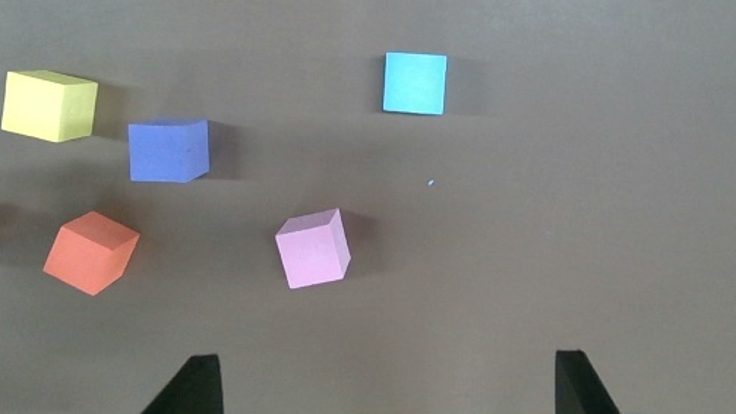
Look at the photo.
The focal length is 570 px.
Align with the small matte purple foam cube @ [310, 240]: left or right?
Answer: left
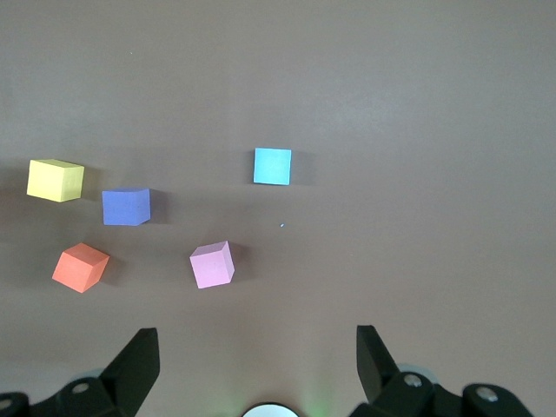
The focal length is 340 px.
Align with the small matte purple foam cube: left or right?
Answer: left
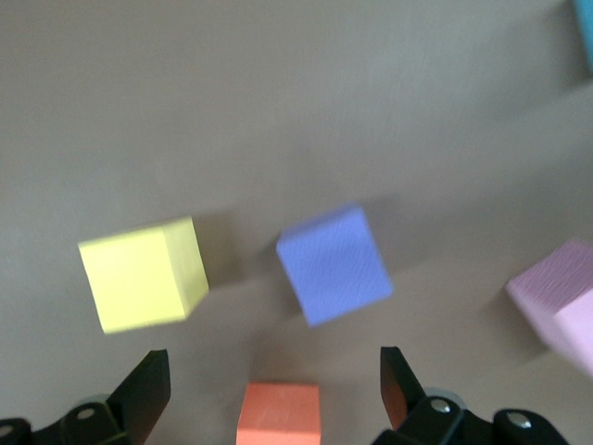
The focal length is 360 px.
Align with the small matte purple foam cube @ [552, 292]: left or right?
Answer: right
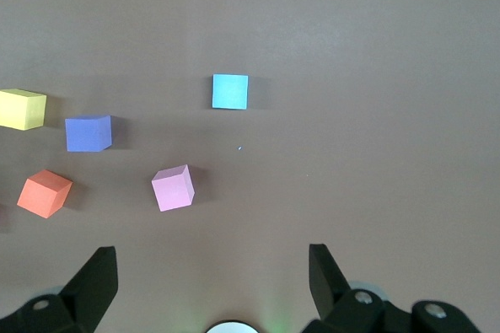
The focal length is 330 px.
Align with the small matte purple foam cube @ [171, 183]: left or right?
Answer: left
